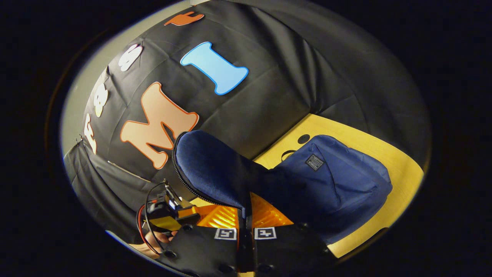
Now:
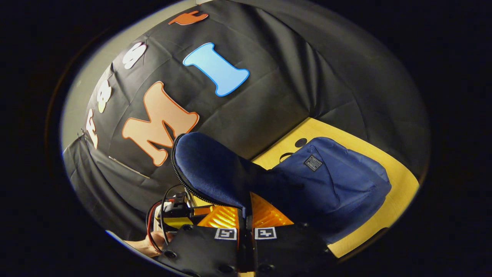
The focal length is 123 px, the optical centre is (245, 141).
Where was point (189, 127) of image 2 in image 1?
[189, 128]
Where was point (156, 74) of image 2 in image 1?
[153, 75]
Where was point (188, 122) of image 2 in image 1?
[188, 123]
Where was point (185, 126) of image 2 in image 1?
[185, 127]
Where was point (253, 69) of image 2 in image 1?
[251, 67]
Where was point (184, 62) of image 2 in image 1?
[182, 62]
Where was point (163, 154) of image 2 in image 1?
[163, 157]
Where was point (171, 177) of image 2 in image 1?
[172, 179]
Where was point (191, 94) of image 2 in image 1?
[189, 94]
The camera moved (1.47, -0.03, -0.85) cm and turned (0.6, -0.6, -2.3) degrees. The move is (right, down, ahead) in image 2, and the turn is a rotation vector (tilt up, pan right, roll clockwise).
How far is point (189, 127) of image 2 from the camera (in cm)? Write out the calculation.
Same point in image 1: (189, 128)
Lens distortion: too large to triangulate
Depth by eye ≈ 51.4 cm
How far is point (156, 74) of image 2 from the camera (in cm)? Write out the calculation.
Same point in image 1: (153, 75)
Lens distortion: too large to triangulate
Depth by eye ≈ 39.5 cm
